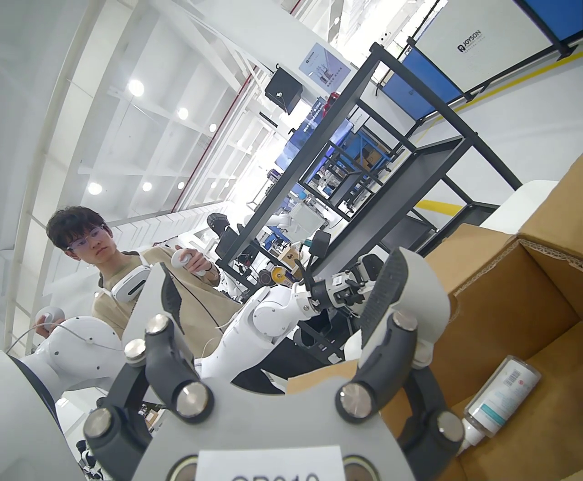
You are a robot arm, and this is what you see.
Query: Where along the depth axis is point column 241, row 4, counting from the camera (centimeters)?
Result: 299.9 centimetres
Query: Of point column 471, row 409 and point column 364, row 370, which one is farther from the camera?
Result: point column 471, row 409
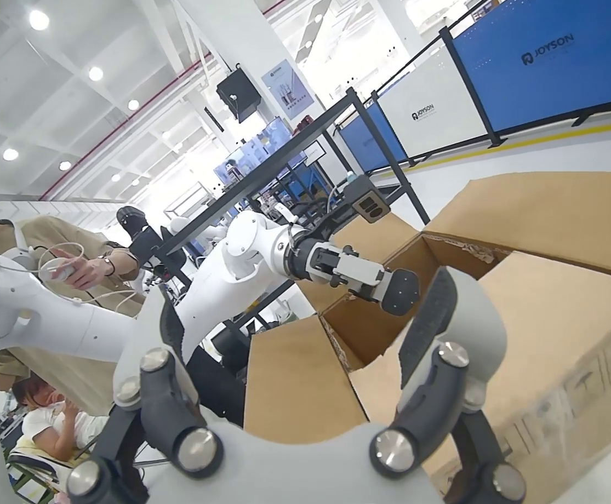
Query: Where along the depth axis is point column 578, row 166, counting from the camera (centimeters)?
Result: 150.2 centimetres
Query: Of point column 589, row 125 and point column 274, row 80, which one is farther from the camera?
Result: point column 274, row 80
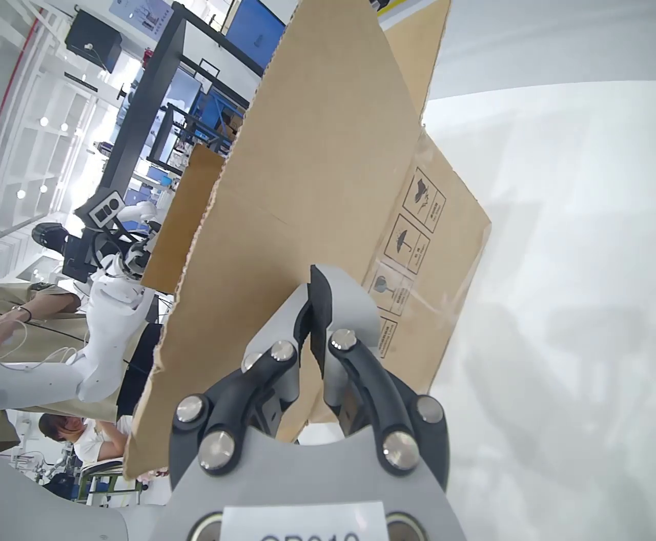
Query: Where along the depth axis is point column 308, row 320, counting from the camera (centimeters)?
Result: 10.3 centimetres
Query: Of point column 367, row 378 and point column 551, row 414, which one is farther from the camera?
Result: point column 551, row 414
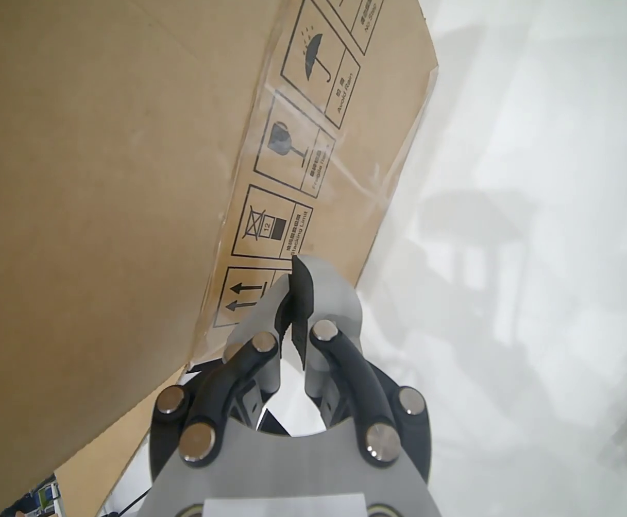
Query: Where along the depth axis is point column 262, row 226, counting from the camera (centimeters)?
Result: 11.4 centimetres
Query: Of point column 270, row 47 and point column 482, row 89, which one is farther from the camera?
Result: point column 482, row 89
